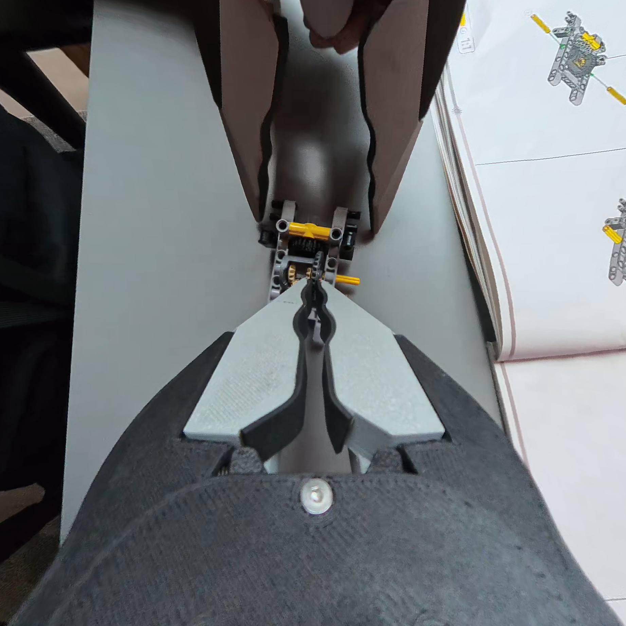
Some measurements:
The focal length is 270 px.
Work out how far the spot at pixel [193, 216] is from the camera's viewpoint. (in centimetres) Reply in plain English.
In camera coordinates, the spot at pixel [193, 216] has a depth of 19.3 cm.
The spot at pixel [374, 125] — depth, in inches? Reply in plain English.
Measured from the camera, the spot at pixel [374, 125] is 5.0 in away.
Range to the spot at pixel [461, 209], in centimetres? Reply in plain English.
The camera is separated from the spot at pixel [461, 209] by 17.1 cm.
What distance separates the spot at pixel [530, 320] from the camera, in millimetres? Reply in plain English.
From where the picture was taken, the spot at pixel [530, 320] is about 149 mm away.
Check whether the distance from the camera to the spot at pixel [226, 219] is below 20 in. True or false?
true
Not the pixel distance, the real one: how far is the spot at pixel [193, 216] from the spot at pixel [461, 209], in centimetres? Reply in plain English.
Taking depth into account, the spot at pixel [193, 216] and the spot at pixel [461, 209] are 18.0 cm apart.
